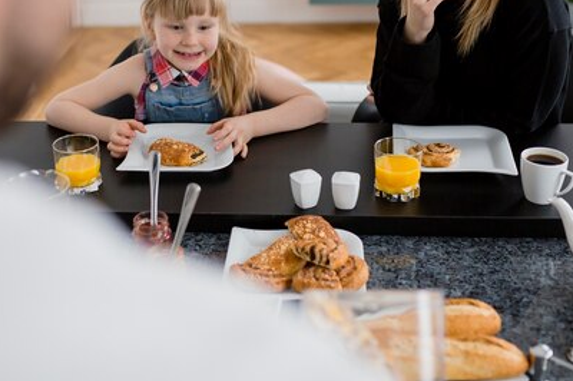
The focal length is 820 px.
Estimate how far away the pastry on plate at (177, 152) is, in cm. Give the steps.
Edges: (148, 147), (204, 160)
True size ≈ 11.9 cm
Size in the image = sqrt((204 - 148)^2 + (160 - 147)^2) = 57 px
Depth = focal length * true size / size in the image = 820 * 11.9 / 57 = 171.2 cm
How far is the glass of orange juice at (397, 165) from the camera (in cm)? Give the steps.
Edges: (397, 137), (397, 202)
True size ≈ 11.8 cm
Size in the image = 202 - 137 = 65 px
Depth = focal length * true size / size in the image = 820 * 11.8 / 65 = 148.9 cm
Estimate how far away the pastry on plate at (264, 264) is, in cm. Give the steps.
Edges: (233, 273), (292, 236)
True size ≈ 10.9 cm
Size in the image = sqrt((292 - 233)^2 + (273 - 236)^2) = 70 px
Depth = focal length * true size / size in the image = 820 * 10.9 / 70 = 127.7 cm
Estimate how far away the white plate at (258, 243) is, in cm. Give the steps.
Edges: (225, 254), (364, 257)
True size ≈ 23.6 cm
Size in the image = sqrt((364 - 225)^2 + (257 - 254)^2) = 139 px
Depth = focal length * true size / size in the image = 820 * 23.6 / 139 = 139.2 cm
